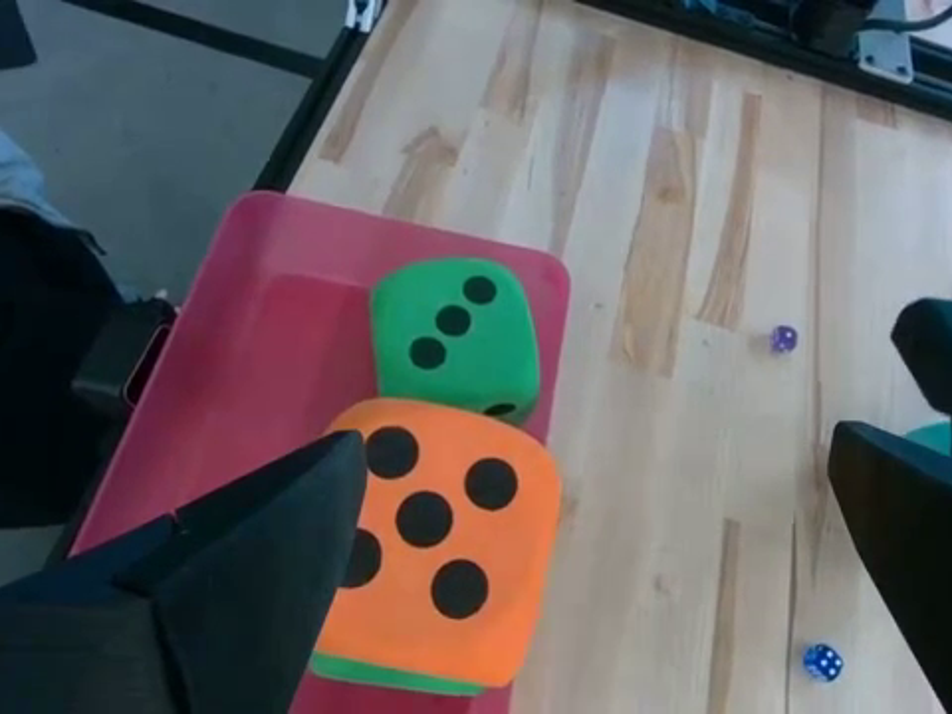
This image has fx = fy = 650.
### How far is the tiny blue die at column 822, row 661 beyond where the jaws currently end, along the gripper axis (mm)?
About 173 mm.

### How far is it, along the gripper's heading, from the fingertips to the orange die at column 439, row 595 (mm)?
About 56 mm.

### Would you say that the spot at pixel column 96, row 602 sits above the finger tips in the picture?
No.

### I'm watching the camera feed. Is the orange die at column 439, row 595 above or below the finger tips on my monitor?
Below.

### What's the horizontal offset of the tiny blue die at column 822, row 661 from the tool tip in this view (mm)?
136 mm to the right.

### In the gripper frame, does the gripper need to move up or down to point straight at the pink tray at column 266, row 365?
Down.

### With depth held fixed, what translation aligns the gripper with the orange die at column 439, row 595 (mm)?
43 mm to the left, 76 mm down.

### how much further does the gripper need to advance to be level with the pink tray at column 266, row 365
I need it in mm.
About 248 mm.

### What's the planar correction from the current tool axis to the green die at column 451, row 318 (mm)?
60 mm to the left, 38 mm down.

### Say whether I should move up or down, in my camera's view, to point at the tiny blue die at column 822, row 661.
Down.

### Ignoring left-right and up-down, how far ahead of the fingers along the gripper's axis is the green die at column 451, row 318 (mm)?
About 203 mm.

